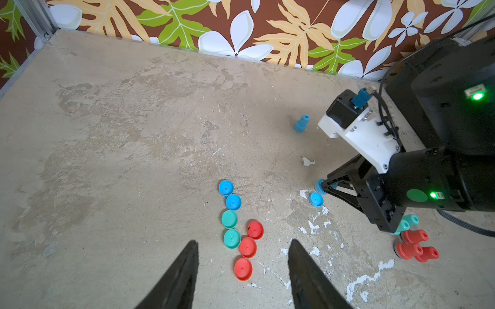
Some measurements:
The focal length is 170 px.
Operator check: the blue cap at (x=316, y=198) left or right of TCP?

The blue cap at (x=316, y=198)? right.

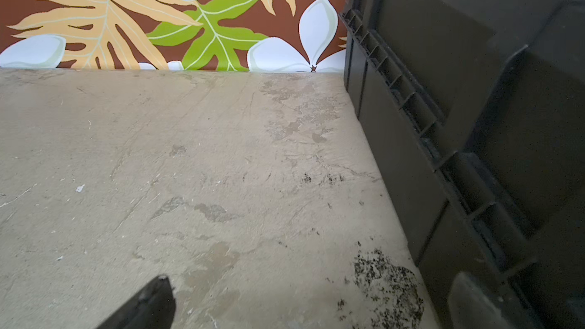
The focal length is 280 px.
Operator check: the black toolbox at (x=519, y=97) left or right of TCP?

The black toolbox at (x=519, y=97)? right.

